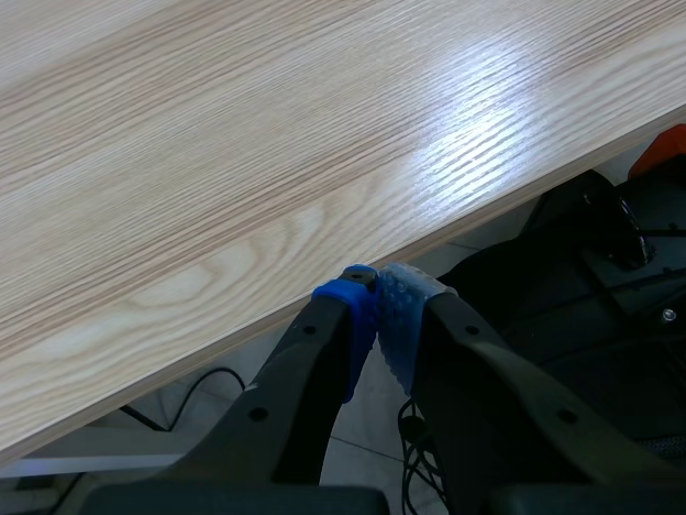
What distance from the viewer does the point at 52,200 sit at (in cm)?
20.7

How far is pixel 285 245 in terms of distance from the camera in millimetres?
175

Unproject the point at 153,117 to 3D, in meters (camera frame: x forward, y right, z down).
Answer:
(0.217, -0.095, -0.070)

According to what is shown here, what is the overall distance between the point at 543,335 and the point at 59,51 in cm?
37.1

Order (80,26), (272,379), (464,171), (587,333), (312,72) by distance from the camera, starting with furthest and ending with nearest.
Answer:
(587,333), (80,26), (312,72), (464,171), (272,379)

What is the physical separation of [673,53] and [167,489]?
23.0 centimetres

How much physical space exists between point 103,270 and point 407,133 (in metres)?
0.143

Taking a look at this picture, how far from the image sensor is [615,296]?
31.9 cm

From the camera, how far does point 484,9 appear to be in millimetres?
205

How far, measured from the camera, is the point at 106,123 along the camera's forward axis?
0.221 m

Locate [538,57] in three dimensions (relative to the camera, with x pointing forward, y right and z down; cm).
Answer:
(18.8, 8.5, -8.7)

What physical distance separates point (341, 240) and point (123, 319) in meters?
0.094

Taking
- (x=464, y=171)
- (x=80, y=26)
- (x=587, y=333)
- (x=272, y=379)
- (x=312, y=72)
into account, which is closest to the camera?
(x=272, y=379)

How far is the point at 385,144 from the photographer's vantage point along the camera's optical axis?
185mm

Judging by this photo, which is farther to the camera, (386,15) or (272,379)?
(386,15)

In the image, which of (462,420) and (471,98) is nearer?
(462,420)

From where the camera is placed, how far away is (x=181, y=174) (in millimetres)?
199

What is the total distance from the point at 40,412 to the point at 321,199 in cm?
13.8

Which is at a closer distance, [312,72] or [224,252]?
[224,252]

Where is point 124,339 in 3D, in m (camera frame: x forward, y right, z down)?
(0.171, -0.087, 0.033)

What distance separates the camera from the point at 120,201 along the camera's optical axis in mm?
199

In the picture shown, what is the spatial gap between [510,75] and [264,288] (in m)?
0.139

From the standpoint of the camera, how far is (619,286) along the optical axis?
0.321 metres
